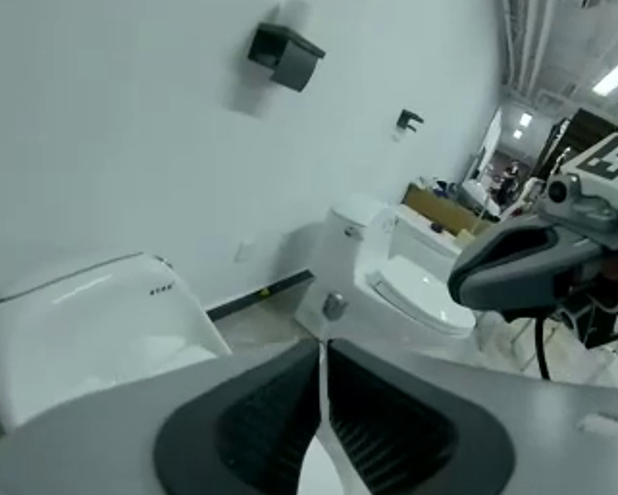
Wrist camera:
distance camera the point at x=307, y=16
596 mm.
distance camera the point at x=515, y=280
168 mm.
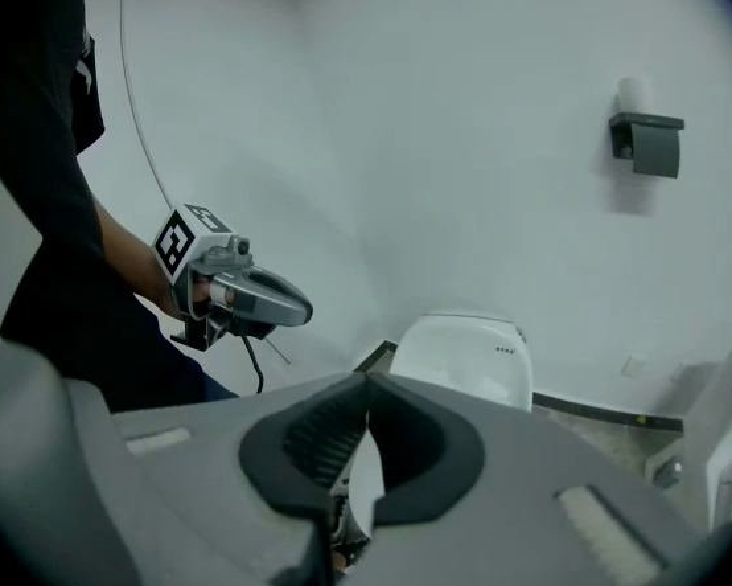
distance camera the point at x=239, y=266
216 mm.
distance camera the point at x=449, y=289
816 mm.
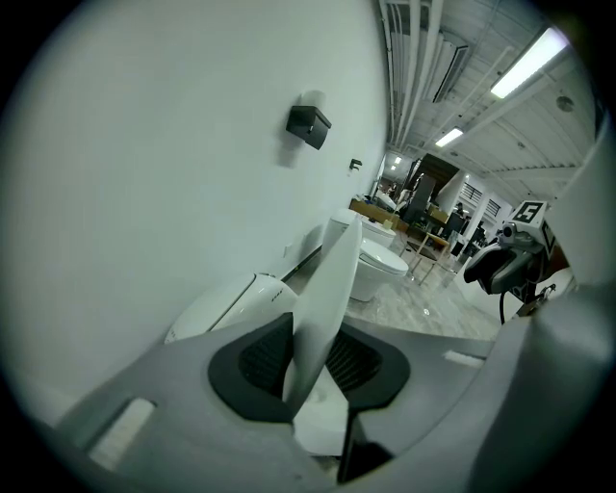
distance camera the point at x=219, y=304
243 mm.
distance camera the point at x=372, y=174
3196 mm.
